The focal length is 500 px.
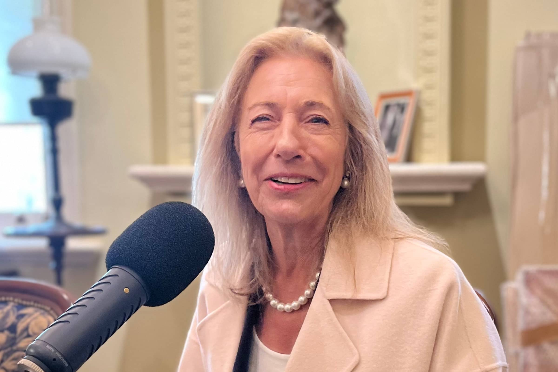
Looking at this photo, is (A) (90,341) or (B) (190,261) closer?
(A) (90,341)

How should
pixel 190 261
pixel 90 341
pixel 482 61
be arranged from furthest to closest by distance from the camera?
pixel 482 61, pixel 190 261, pixel 90 341

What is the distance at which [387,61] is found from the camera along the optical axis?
237 cm

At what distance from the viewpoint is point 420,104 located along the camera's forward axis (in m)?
2.27

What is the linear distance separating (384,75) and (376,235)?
1.51 m

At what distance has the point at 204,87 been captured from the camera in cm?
254

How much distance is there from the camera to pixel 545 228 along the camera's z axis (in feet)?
6.61

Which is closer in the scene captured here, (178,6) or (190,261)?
(190,261)

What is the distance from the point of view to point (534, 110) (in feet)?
6.70

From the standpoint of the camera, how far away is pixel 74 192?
8.68 feet

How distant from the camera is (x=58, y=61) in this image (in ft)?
7.06

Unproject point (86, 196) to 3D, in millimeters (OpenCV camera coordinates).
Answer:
(-1015, 55, 2637)

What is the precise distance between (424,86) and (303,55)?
4.46 feet

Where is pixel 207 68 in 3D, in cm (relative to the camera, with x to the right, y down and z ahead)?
(-37, -60, 256)

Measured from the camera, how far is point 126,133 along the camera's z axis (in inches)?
102

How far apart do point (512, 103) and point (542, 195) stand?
40 centimetres

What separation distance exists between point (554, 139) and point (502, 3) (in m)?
0.65

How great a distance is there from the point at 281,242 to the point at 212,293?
206 millimetres

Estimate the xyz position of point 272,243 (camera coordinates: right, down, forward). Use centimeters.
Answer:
(-1, 13, 116)

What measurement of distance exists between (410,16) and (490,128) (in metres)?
0.63

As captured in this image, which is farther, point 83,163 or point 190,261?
point 83,163

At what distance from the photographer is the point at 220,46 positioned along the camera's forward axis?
255 centimetres

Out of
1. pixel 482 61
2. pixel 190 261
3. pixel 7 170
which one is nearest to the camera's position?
pixel 190 261
